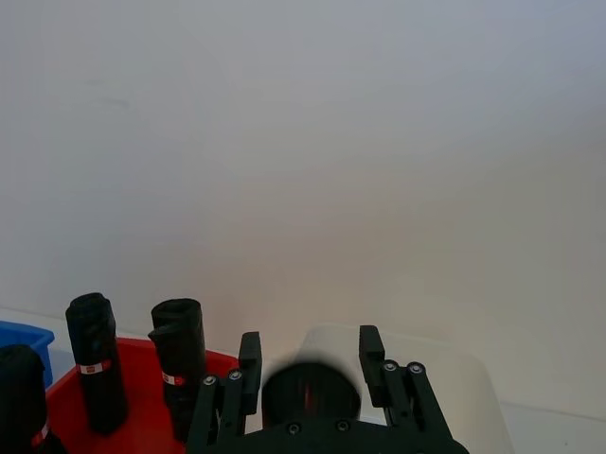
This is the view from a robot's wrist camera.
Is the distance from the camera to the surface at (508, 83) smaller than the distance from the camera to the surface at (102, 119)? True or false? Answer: true
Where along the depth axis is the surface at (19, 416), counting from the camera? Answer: 285mm
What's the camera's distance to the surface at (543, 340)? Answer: 451mm
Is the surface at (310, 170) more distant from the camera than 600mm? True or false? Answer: false
